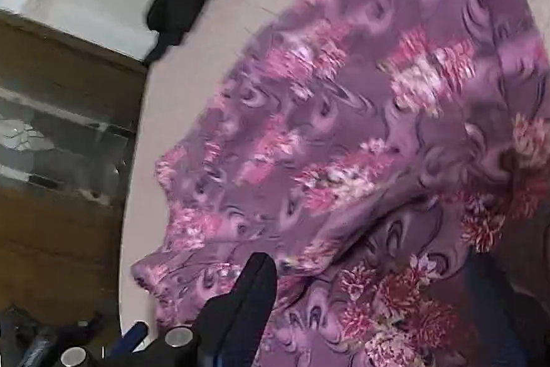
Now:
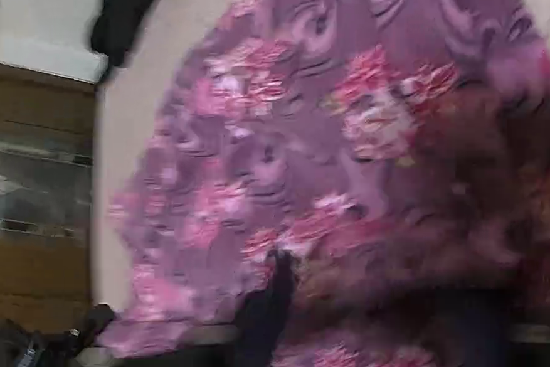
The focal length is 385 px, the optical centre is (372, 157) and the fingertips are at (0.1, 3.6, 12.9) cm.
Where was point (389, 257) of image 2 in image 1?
[414, 171]
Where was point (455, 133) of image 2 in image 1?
[469, 89]
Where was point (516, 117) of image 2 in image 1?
[512, 83]
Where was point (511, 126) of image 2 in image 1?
[508, 88]
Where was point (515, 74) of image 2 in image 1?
[516, 55]
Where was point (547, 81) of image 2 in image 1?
[538, 61]
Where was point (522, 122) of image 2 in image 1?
[516, 86]
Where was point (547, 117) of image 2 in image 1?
[534, 83]
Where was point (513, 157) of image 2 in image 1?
[508, 108]
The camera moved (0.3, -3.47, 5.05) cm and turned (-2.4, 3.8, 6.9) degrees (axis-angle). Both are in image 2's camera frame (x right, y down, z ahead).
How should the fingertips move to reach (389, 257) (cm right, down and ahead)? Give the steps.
In image 1: (414, 171)
Lens distortion: small
Without the rotation = (414, 171) rotated by (2.4, -3.8, -6.9) degrees = (389, 151)
Disparity in y = 151 - 257 = -106 px
Pixels from centre = 151 - 157 = -6 px
Depth = (focal length × move down - pixels from centre × move ahead) / disparity = (385 × (-3.47) - (-6) × 5.05) / (-106) = (-1335.95 - (-30.3)) / (-106) = -1305.65 / (-106) = 12.3 cm
Right of the camera = (x - centre x) × depth / focal length = (389 - 372) × 12.3 / 385 = 0.5 cm
Down from the camera = (y - centre y) × depth / focal length = (257 - 157) × 12.3 / 385 = 3.2 cm
Offset = (right, down, depth) - fingertips = (0.5, 3.2, 12.3) - (0.1, 3.6, 12.9) = (0.4, -0.4, -0.6) cm
Between the fingers? yes
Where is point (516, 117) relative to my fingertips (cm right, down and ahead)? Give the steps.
In image 1: (512, 83)
Lens distortion: too large to triangulate
Depth by eye ≈ 11.3 cm
Right of the camera ≈ 4.5 cm
Down from the camera ≈ -1.2 cm
Offset = (right, down, depth) - fingertips = (4.5, -1.2, 11.3) - (0.1, 3.6, 12.9) = (4.4, -4.8, -1.6) cm
Between the fingers? no
